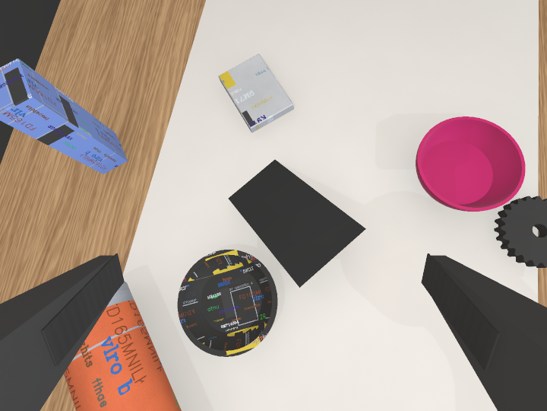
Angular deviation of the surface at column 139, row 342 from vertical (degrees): 14
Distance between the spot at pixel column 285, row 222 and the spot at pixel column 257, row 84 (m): 0.130
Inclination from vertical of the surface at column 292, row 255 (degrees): 58
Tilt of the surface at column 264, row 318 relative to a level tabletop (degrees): 54
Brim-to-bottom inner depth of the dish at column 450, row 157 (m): 0.020
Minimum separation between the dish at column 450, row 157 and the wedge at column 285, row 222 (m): 0.061
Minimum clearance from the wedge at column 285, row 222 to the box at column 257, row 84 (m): 0.031
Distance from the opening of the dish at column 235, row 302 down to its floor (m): 0.012
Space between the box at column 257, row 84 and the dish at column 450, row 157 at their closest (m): 0.103
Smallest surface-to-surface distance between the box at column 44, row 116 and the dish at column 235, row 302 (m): 0.116
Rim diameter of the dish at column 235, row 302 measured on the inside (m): 0.064
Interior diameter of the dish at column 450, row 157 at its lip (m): 0.066
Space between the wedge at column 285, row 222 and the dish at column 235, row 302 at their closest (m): 0.010
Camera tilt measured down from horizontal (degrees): 75
